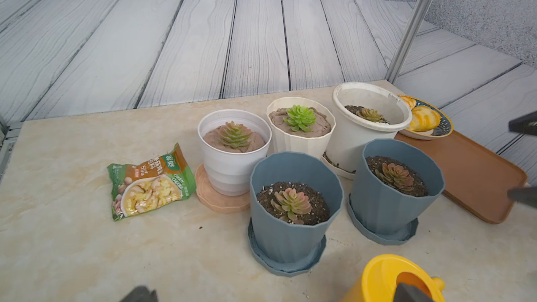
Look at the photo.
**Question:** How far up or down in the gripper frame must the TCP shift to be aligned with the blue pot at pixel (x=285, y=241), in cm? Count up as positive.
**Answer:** -17.4

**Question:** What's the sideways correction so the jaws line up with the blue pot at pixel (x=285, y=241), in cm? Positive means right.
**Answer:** 2.5

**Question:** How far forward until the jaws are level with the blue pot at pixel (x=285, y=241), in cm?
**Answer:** 19.4

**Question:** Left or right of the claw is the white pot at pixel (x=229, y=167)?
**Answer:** left

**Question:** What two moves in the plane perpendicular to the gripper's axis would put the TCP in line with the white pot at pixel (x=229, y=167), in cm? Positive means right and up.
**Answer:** (-6.2, -12.9)

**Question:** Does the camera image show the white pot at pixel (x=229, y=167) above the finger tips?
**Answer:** yes

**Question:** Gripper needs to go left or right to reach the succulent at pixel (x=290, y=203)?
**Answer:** right

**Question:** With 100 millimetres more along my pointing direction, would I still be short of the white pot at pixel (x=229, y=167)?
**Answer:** yes

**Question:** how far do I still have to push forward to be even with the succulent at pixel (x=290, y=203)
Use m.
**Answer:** 0.246

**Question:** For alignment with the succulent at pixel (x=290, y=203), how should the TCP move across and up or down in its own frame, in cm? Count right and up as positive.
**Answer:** (3.5, -15.5)

